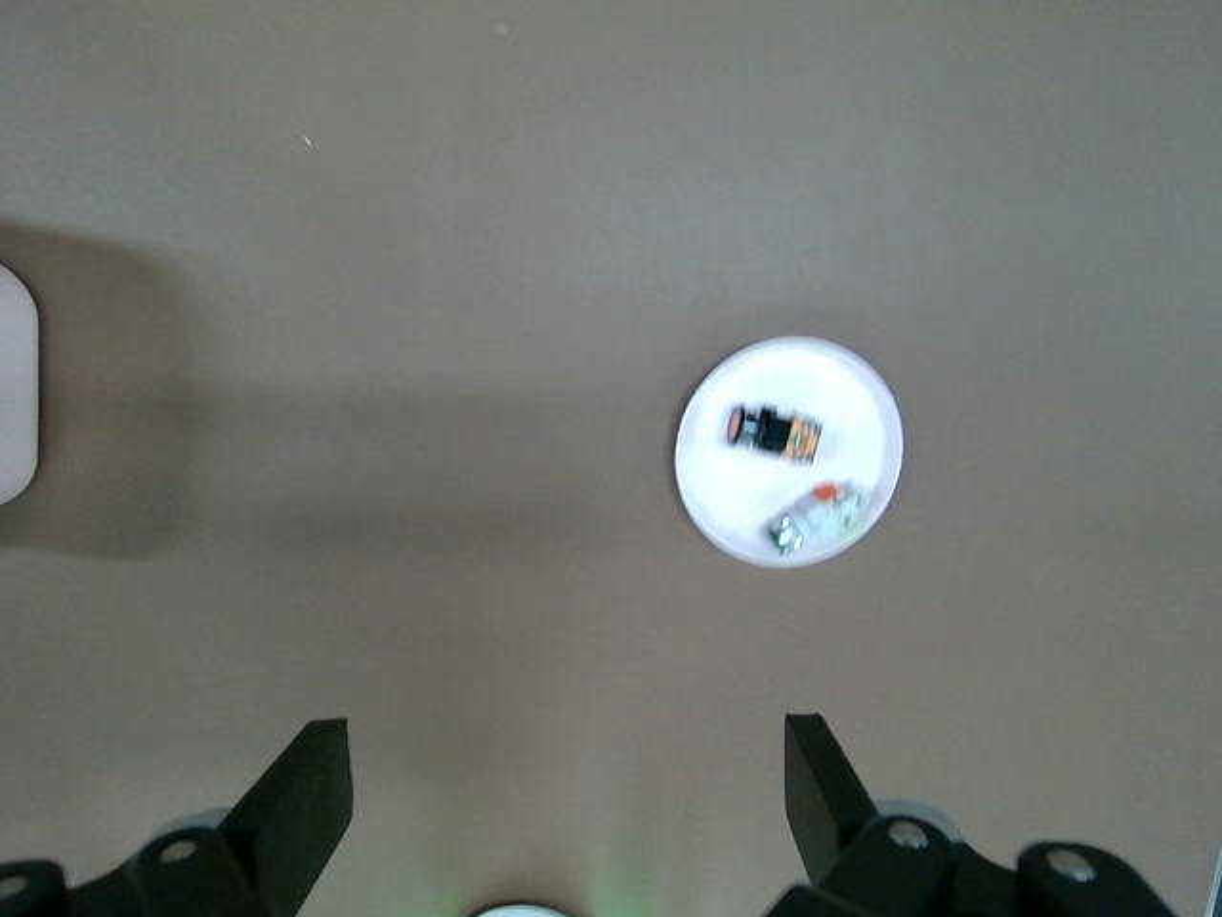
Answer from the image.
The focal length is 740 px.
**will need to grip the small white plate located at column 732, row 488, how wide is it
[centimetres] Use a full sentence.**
The real-world width of the small white plate located at column 732, row 488 is close to 18.4cm.

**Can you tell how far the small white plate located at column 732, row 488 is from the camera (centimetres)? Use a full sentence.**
The small white plate located at column 732, row 488 has a depth from the camera of 61.3cm.

